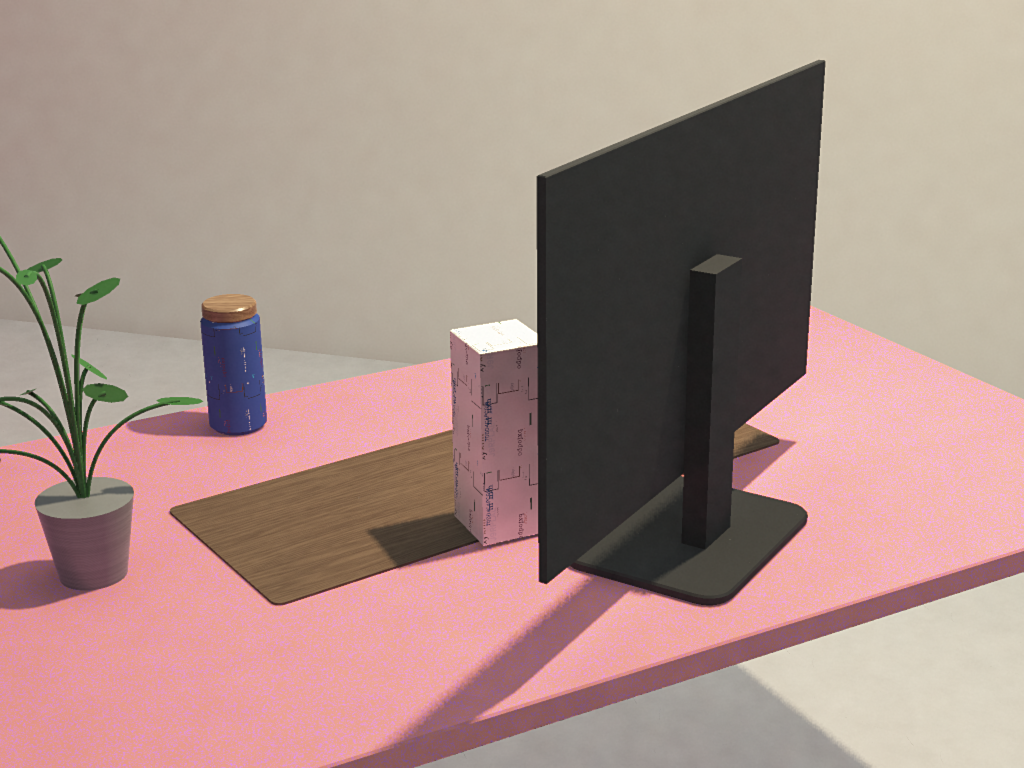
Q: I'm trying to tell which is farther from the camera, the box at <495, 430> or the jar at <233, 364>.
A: the jar
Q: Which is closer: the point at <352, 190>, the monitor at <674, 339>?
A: the monitor at <674, 339>
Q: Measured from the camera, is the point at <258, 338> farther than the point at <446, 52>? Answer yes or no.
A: no
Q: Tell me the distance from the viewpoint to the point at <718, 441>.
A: approximately 5 ft
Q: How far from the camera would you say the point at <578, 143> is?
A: approximately 13 ft
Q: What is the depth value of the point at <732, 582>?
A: approximately 5 ft
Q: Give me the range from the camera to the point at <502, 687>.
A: approximately 4 ft
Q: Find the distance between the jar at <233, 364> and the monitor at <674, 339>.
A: approximately 2 ft
